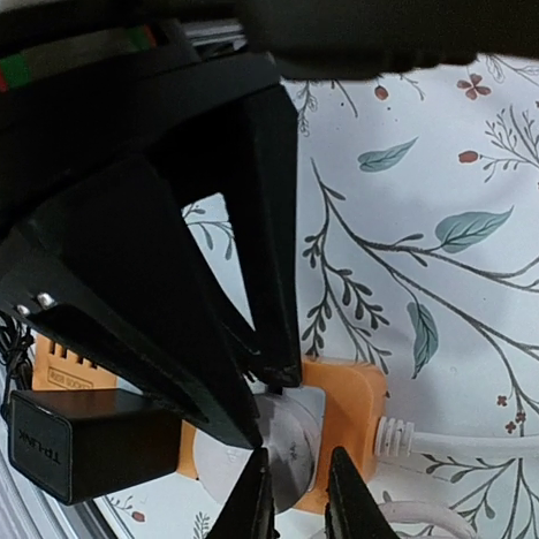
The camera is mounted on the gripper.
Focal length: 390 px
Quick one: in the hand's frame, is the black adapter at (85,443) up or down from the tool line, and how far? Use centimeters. 0.7 up
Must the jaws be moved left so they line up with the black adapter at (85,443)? Yes
